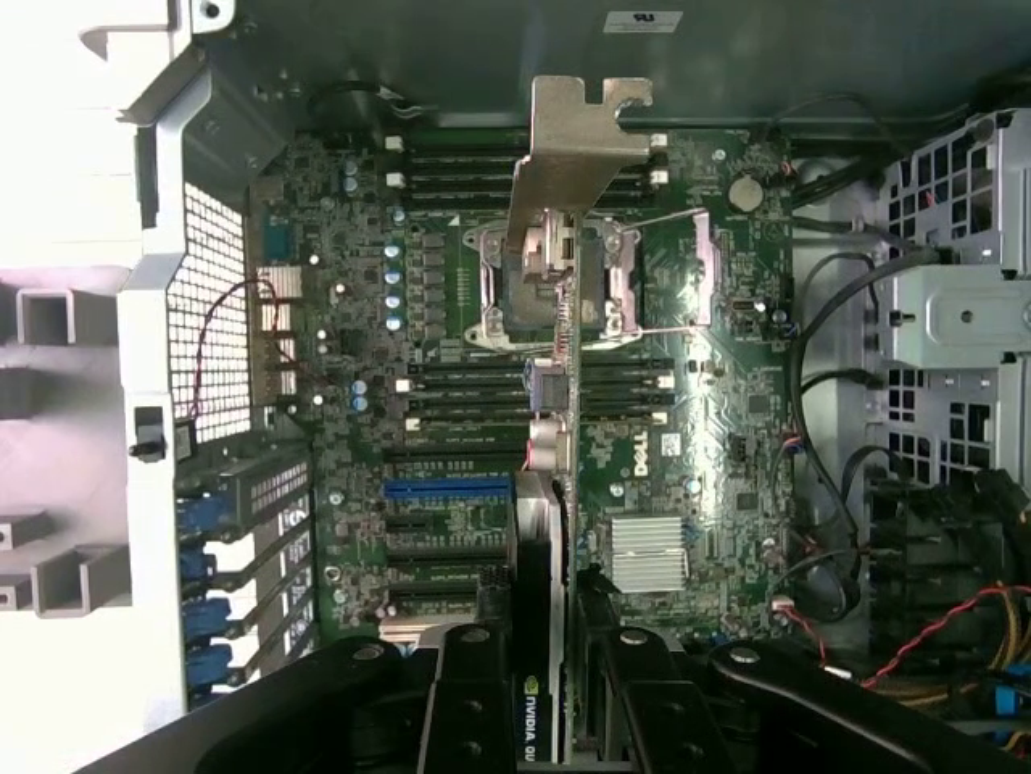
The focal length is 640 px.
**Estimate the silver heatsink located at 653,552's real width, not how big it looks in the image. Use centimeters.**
roughly 4.4 centimeters

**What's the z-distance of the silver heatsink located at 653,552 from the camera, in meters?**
0.373 meters from the camera.

